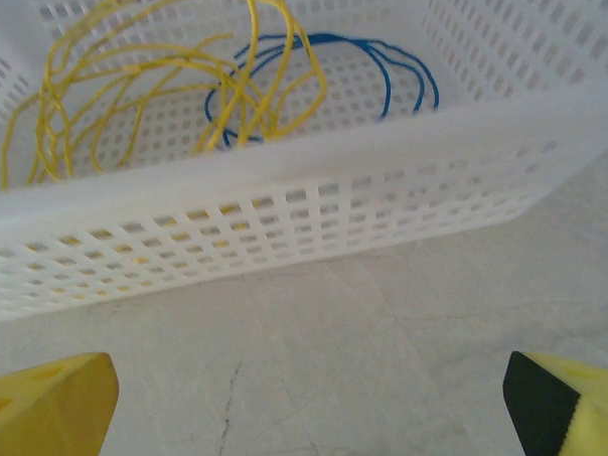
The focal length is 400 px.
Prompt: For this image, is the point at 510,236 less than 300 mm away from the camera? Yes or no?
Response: yes

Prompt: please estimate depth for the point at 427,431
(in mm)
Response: approx. 148 mm

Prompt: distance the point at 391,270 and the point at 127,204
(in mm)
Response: approx. 125 mm

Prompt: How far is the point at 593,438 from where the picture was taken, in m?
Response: approx. 0.067 m

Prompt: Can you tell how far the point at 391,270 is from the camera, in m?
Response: approx. 0.186 m

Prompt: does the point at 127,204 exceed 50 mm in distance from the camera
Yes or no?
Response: yes

